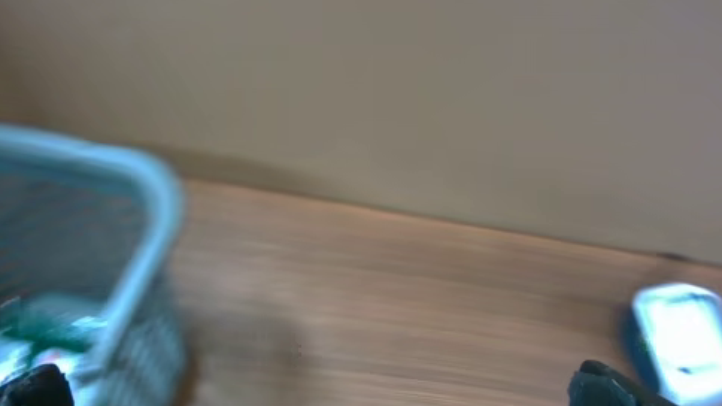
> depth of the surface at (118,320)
about 294 millimetres
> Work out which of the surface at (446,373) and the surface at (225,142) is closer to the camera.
the surface at (446,373)
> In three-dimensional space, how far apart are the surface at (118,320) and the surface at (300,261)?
about 371 millimetres
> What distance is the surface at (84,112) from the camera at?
about 660 millimetres
